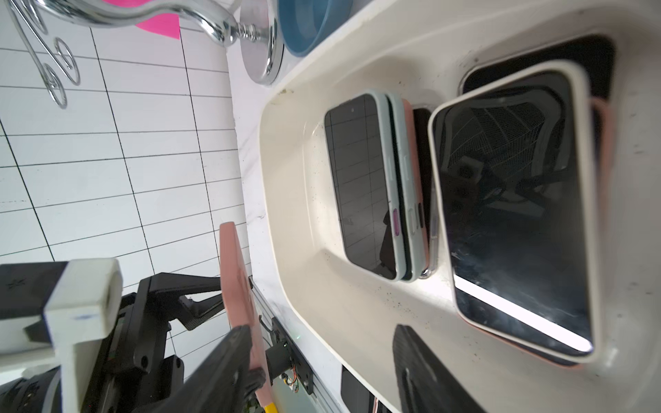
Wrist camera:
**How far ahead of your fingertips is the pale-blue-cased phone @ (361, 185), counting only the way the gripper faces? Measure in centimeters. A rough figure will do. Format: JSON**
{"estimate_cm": 14}

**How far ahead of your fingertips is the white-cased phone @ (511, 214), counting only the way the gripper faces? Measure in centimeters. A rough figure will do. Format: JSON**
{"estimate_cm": 6}

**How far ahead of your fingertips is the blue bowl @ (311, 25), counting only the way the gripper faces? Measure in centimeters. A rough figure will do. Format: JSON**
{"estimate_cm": 30}

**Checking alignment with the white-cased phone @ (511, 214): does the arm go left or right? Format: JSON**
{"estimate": "right"}

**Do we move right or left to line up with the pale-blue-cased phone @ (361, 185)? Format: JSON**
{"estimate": "right"}

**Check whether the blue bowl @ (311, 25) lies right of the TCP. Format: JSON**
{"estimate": false}

